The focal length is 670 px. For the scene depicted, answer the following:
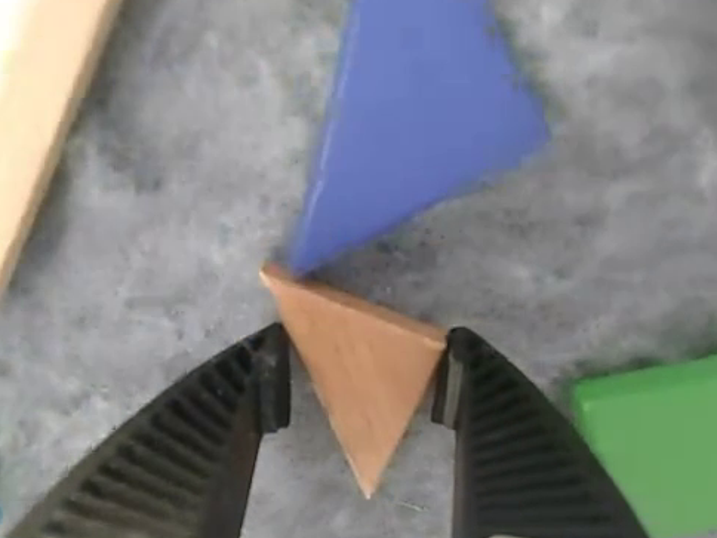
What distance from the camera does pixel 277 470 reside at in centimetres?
14.3

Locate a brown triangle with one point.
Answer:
(363, 349)

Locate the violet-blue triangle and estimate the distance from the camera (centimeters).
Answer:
[418,137], 11.5 centimeters

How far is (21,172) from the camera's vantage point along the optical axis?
10.3cm

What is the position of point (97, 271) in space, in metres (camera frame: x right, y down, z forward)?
(-0.048, 0.001, 0.121)

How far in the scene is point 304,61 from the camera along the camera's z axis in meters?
0.111

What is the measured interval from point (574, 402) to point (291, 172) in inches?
2.85

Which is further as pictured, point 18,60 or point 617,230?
point 617,230

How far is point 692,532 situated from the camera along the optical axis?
150 mm

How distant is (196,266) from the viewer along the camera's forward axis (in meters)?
0.123

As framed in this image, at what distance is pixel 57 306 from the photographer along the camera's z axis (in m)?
0.123

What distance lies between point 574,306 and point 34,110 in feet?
0.330

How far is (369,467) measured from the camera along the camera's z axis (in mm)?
135

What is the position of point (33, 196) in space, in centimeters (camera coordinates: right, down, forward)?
(-5.3, -1.2, 10.6)

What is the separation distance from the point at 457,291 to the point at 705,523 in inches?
3.00

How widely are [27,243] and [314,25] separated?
6.4 centimetres

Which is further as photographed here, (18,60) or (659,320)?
(659,320)

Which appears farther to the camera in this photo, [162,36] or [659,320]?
[659,320]

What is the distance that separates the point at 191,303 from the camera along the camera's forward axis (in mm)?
126
